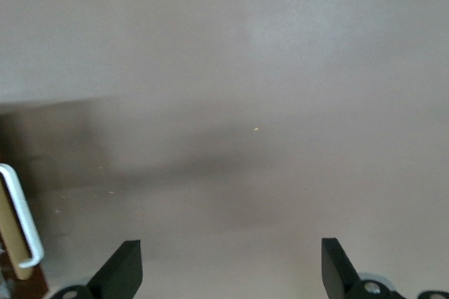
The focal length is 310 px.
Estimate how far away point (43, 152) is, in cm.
58.7
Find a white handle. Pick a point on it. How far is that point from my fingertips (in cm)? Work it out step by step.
Where the fingertips would meet: pixel (232, 244), depth ~ 16.4 cm
White handle: pixel (10, 177), depth ~ 44.1 cm
Forward = object depth - fingertip depth = 44.1 - 16.4 = 27.7 cm
Right of the fingertips ~ -34.1 cm
Down from the fingertips ~ 0.5 cm
Total distance = sqrt(forward**2 + right**2 + down**2) = sqrt(27.7**2 + (-34.1)**2 + 0.5**2) = 43.9 cm
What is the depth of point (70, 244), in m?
0.632
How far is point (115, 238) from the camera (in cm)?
63.0
